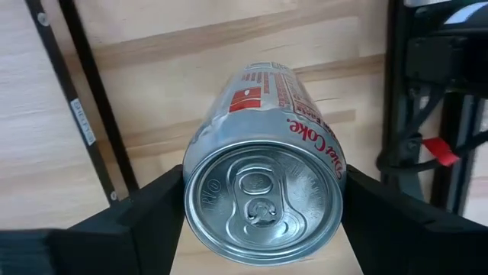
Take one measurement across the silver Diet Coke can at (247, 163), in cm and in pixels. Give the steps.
Actual size: about 5.9 cm
Endpoints: (184, 163), (345, 163)
Apparent size = 345 - 184 = 161 px
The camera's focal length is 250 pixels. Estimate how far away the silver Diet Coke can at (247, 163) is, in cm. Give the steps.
Depth = focal length * actual size / apparent size = 250 * 5.9 / 161 = 9.2 cm
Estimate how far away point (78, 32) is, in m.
0.192
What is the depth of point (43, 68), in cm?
19.0
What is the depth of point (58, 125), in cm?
20.6
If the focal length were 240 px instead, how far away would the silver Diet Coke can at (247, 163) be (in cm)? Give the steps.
Depth = focal length * actual size / apparent size = 240 * 5.9 / 161 = 8.8 cm
